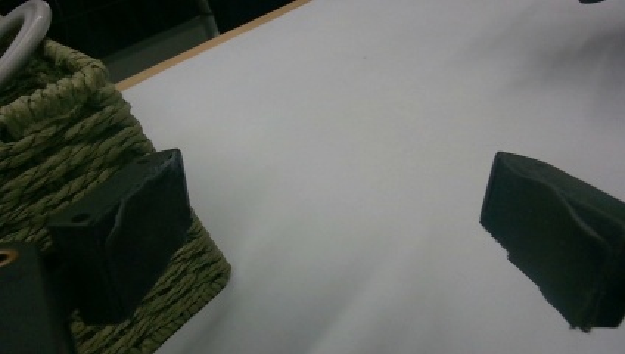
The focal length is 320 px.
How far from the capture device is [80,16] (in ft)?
4.708

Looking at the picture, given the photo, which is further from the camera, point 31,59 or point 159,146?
point 159,146

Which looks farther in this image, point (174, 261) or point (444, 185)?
point (444, 185)

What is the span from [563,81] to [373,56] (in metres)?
0.179

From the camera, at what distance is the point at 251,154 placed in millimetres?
258

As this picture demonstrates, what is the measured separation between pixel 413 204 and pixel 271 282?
0.310 ft

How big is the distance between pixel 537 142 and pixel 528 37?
0.621ft

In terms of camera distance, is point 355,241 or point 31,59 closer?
point 31,59

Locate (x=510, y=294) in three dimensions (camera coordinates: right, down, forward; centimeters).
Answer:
(9.1, 5.3, 14.5)

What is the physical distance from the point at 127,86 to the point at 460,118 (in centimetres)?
40.9

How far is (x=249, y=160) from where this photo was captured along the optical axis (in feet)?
0.828

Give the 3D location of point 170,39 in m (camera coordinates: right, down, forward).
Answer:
(-0.761, -0.739, 1.700)

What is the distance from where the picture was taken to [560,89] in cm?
25.7

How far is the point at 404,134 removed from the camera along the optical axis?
244mm

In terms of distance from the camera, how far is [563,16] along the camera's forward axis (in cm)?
36.4

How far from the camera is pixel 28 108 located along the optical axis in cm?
8.7

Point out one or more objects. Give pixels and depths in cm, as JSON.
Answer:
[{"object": "basket", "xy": [72, 139], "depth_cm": 9.8}]

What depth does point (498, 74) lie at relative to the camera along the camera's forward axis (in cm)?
28.9
